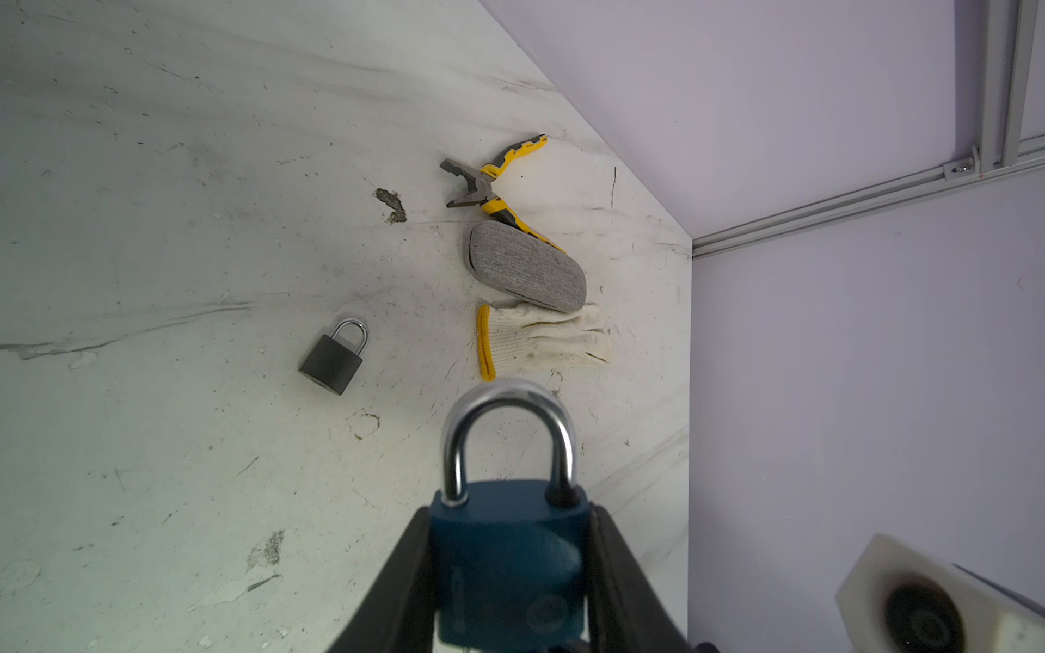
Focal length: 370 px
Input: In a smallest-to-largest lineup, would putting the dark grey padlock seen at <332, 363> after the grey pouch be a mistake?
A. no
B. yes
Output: B.
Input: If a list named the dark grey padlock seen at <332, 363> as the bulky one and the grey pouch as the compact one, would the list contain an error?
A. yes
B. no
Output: A.
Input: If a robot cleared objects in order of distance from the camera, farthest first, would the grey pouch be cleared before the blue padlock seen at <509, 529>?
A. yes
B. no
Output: A.
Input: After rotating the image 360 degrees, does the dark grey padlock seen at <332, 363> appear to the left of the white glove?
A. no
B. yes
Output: B.
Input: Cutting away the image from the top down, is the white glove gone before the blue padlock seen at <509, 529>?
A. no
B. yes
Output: B.
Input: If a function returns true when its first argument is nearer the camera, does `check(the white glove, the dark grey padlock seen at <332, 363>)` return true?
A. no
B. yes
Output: A.
